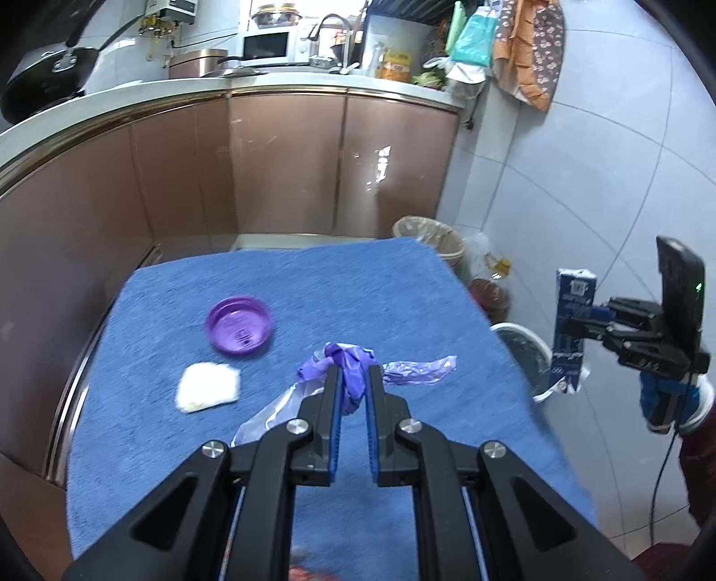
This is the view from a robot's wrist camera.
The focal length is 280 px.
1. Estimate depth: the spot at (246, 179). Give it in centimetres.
about 101.0 cm
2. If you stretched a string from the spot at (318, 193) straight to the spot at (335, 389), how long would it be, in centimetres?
about 111.2 cm
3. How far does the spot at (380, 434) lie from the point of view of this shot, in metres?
about 0.073 m
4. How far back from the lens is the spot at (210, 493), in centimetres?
about 4.5 cm
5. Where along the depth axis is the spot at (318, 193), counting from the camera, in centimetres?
about 108.9 cm
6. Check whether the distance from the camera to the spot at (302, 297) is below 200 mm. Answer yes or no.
no
